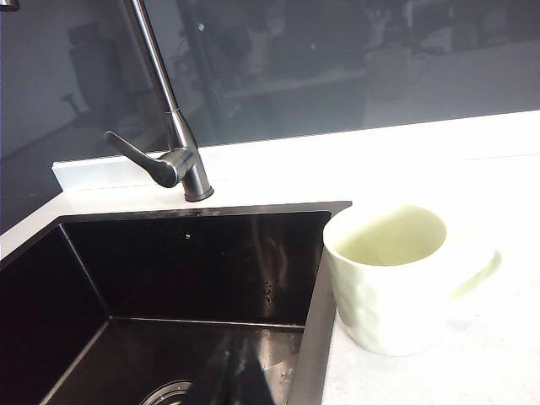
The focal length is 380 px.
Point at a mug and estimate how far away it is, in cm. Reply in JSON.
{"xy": [386, 295], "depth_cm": 25.6}
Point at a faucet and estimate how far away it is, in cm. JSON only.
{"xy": [179, 164], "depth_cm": 54.4}
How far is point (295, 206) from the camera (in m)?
0.511
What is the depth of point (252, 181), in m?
0.628
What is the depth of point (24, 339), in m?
0.553
